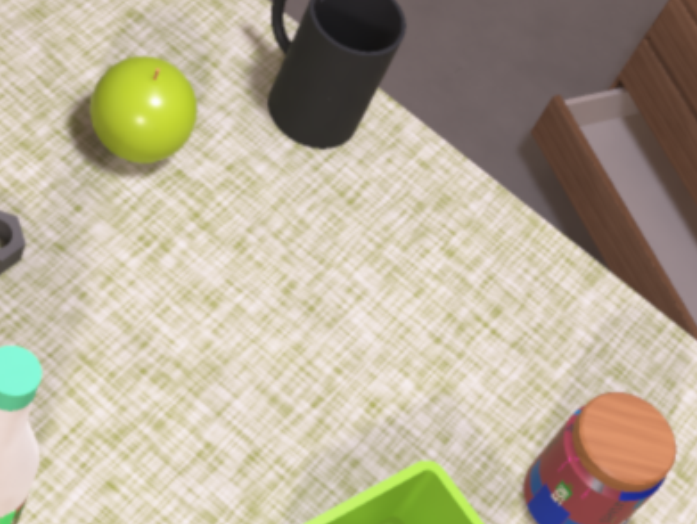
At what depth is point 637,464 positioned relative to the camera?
126.5cm

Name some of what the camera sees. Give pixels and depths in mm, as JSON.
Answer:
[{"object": "jar", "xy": [599, 469], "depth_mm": 1257}, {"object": "mug", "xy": [327, 72], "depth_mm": 1389}]

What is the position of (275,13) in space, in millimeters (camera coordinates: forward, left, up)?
(1455, 54, 184)

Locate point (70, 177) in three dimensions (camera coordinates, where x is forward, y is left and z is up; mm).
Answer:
(1373, 196, 60)

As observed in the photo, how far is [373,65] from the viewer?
4.537 ft

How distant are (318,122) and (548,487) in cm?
32.3

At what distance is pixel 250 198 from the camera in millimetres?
1412

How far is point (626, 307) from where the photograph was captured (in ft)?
4.801

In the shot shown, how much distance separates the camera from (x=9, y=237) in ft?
4.317

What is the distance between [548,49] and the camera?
288.7 centimetres

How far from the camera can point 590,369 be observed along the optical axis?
1421 millimetres

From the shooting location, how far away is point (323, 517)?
1.201m
